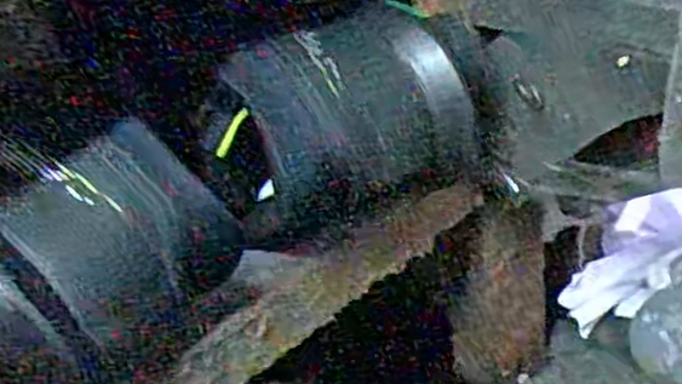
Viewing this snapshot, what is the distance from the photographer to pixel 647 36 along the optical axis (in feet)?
1.220

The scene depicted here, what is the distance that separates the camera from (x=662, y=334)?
46.1cm

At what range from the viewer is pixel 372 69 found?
0.389 metres

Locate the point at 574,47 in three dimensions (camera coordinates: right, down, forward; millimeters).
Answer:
(108, -66, 400)

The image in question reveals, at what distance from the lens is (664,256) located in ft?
1.910

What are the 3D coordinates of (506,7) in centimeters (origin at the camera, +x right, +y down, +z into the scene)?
(7.9, -8.6, 41.3)

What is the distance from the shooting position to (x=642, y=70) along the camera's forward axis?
0.379m

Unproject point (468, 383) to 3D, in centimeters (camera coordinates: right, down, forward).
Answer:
(8.5, 12.7, 56.1)

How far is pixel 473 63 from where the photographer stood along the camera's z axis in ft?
1.404

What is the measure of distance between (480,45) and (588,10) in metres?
0.058

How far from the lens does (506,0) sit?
412 mm

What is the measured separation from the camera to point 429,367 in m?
0.561

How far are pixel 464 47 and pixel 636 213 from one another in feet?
0.910

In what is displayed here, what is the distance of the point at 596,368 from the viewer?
59.8 centimetres
